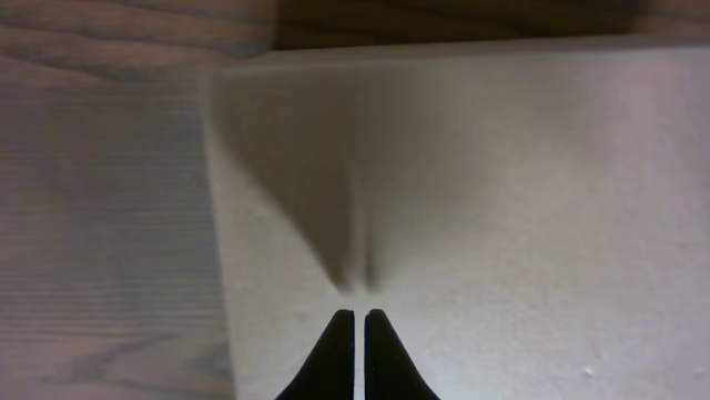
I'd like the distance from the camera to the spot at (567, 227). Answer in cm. 12.4 centimeters
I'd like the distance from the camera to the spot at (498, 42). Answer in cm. 18.8 centimeters
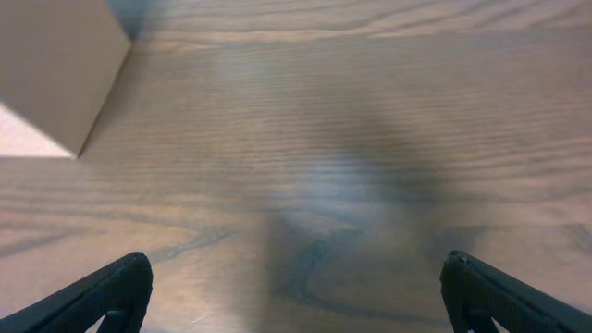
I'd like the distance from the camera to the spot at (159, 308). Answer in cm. 17.5 centimeters
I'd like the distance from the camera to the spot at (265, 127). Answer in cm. 23.3 centimeters
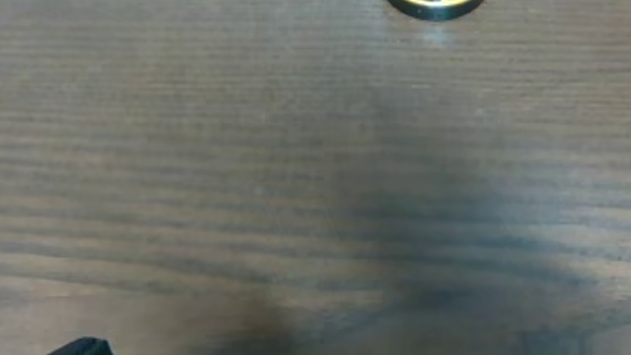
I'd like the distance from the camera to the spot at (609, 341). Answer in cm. 17.1 centimeters
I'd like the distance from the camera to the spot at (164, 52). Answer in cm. 24.4 centimeters
